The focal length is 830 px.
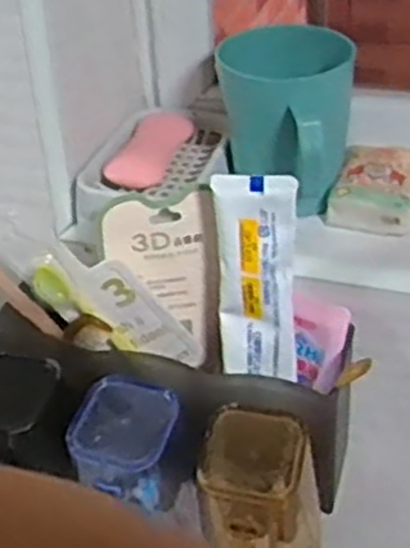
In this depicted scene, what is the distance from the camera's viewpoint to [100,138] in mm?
586

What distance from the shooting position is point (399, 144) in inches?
22.43

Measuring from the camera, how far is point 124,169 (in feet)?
1.807

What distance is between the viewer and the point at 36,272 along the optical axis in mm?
479

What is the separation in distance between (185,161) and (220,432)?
7.73 inches

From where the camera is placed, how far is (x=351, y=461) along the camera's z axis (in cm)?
59.8

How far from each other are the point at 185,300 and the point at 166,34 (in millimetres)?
198

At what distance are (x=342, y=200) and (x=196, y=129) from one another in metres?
0.132

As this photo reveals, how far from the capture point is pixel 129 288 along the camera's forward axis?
504 mm

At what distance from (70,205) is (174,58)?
0.456ft

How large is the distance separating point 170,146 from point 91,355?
0.157 metres

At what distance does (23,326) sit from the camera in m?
0.546

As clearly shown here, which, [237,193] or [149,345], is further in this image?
[149,345]

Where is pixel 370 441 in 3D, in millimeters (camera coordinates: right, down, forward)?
(112, 111, 582)

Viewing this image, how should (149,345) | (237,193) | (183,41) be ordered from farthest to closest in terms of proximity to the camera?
1. (183,41)
2. (149,345)
3. (237,193)

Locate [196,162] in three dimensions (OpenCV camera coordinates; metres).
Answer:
(-0.006, -0.078, 0.573)

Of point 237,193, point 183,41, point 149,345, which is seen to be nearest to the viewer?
point 237,193

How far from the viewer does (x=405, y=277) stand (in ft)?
1.651

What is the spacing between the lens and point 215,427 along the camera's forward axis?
0.477 metres

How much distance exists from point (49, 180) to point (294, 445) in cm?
22.7

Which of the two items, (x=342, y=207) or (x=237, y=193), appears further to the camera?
(x=342, y=207)

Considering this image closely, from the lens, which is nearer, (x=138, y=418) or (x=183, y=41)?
(x=138, y=418)

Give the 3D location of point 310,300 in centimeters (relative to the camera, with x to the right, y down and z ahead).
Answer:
(6.5, 1.5, 51.5)
